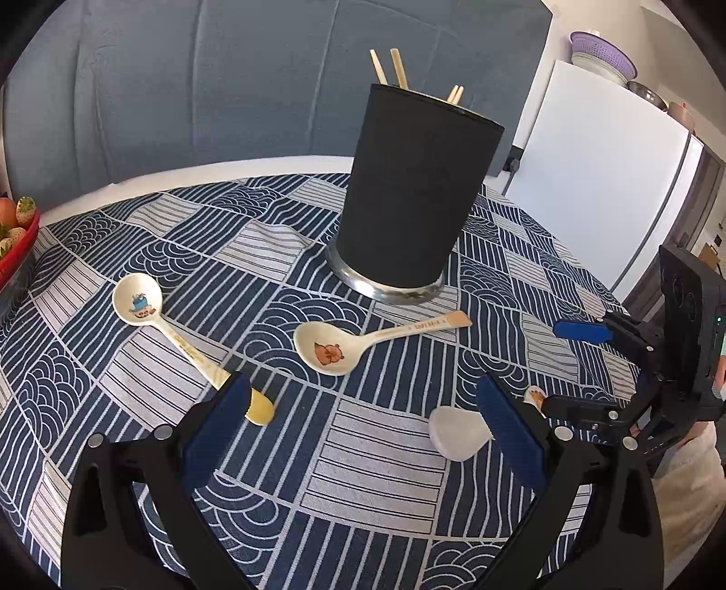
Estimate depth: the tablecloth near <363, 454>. 13.8 cm.
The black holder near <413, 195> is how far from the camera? 17.8 cm.
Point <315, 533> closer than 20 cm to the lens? Yes.
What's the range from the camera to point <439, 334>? 21.8 cm.
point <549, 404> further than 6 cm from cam Yes.
